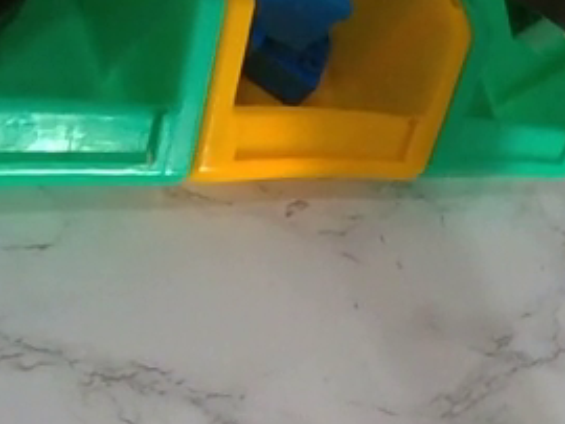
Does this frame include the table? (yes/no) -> Yes
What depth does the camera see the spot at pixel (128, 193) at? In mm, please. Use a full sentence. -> The camera depth at the spot at pixel (128, 193) is 315 mm.
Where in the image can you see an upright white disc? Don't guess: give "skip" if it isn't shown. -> skip
